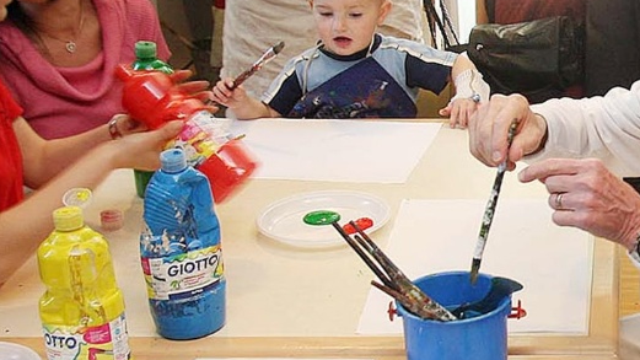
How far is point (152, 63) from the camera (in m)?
1.995
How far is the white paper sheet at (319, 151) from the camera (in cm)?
224.4
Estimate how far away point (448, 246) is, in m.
1.740
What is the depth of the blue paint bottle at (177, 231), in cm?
148.3
